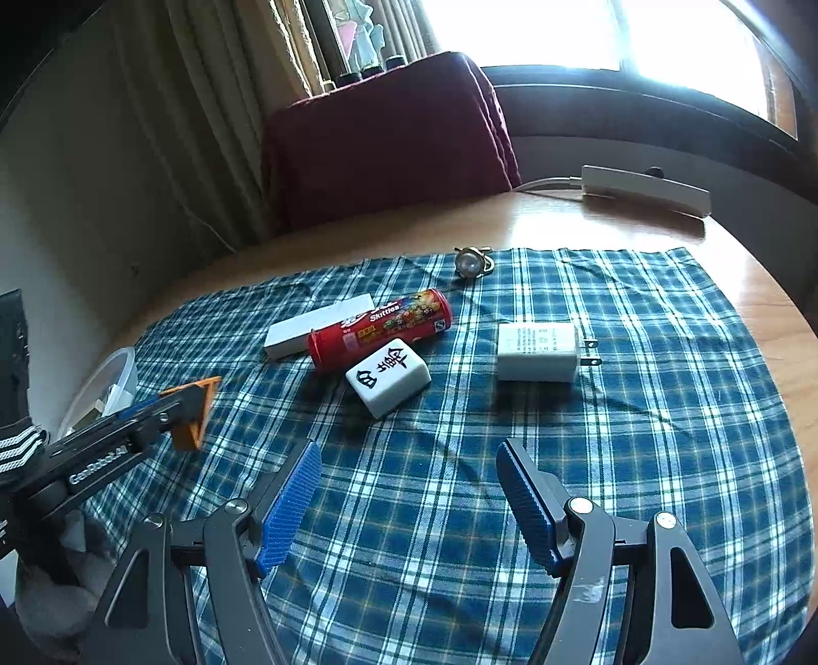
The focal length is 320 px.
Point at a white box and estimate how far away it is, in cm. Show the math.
Position in the image: (387, 377)
Edge pixels: (360, 397), (419, 356)
Size in pixels = √((419 − 360)² + (397 − 356)²) = 72 px
Actual size ≈ 3.9 cm
Depth = focal length × actual size / size in pixels = 320 × 3.9 / 72 = 17.3 cm
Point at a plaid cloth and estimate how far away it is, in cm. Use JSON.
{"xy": [410, 562], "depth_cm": 11.6}
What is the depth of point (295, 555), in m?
0.13
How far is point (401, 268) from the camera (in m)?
0.29
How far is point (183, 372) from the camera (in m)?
0.27
